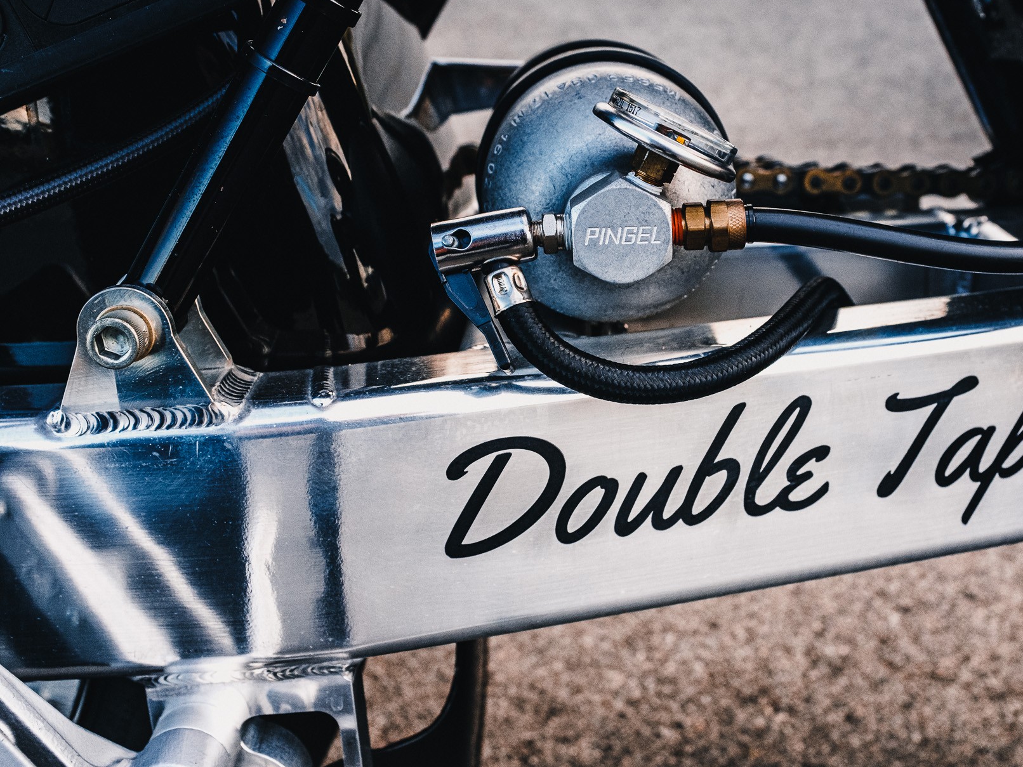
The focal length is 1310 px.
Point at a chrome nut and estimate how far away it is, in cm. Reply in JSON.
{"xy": [618, 229], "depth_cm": 35.8}
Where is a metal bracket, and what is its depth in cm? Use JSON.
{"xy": [145, 369], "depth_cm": 35.6}
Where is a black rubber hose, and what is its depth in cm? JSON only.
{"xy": [972, 246], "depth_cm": 38.8}
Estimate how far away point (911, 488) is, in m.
0.40
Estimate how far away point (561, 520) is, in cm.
37.8
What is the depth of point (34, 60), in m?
0.36
